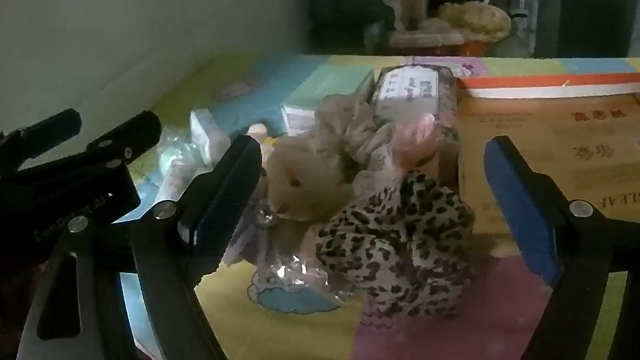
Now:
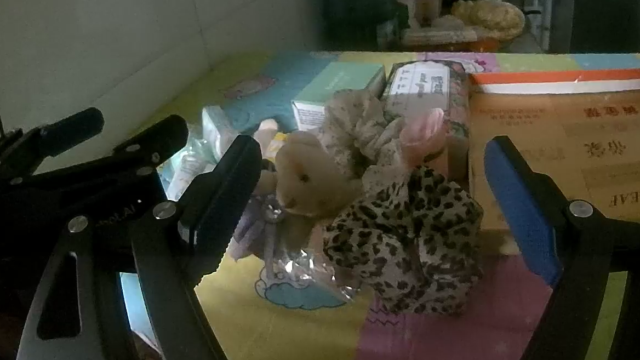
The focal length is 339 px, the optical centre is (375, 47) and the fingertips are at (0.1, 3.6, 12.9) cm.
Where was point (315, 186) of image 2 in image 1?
[307, 191]
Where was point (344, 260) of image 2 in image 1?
[337, 265]
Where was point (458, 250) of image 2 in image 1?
[451, 254]
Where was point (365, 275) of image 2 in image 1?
[358, 279]
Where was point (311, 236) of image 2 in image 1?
[303, 241]
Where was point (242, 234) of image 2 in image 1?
[235, 239]
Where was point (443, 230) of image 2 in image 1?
[435, 235]
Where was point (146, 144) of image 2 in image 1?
[118, 139]
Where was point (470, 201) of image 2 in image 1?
[462, 205]
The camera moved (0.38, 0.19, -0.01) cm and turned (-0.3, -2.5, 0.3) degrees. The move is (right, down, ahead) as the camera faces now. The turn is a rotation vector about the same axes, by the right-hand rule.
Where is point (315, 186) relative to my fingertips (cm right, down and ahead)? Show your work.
Match in image 1: (307, 191)
Lens distortion: too large to triangulate
Depth: about 20.0 cm
Right of the camera: about -3.8 cm
Down from the camera: about 8.8 cm
Offset = (right, down, depth) - fingertips = (-3.8, 8.8, 20.0) - (0.1, 3.6, 12.9) = (-3.9, 5.2, 7.1) cm
Would the fingertips close on that exact spot? no
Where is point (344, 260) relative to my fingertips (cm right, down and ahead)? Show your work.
Match in image 1: (337, 265)
Lens distortion: too large to triangulate
Depth: about 16.0 cm
Right of the camera: about -1.7 cm
Down from the camera: about 11.8 cm
Offset = (right, down, depth) - fingertips = (-1.7, 11.8, 16.0) - (0.1, 3.6, 12.9) = (-1.8, 8.2, 3.1) cm
Would the fingertips close on that exact spot? no
